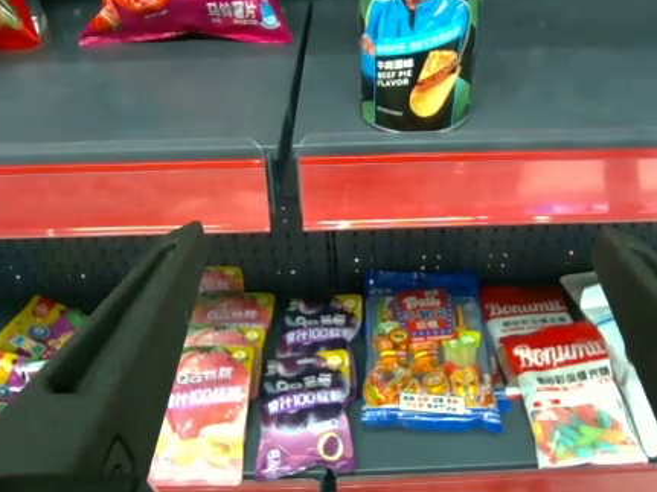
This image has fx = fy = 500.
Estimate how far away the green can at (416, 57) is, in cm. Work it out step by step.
Actual span ≈ 5.8 cm
Edges: (360, 57), (473, 57)
Span in the image = 473 - 360 = 113 px
Depth = focal length × actual span / span in the image = 500 × 5.8 / 113 = 25.7 cm
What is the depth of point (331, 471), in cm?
53.2
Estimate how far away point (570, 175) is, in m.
0.264
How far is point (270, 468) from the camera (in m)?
0.532
